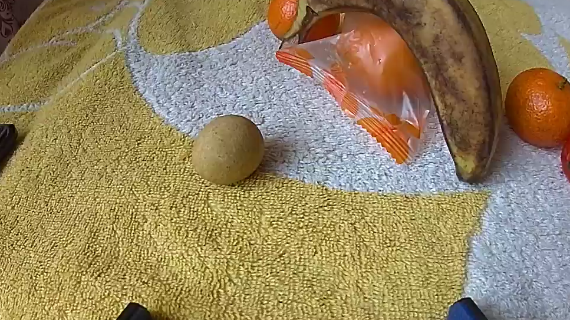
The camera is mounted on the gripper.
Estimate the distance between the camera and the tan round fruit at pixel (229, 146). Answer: Approximately 13.1 cm
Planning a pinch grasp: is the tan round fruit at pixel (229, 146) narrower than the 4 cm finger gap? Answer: Yep
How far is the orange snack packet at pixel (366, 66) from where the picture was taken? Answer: Approximately 13.9 cm
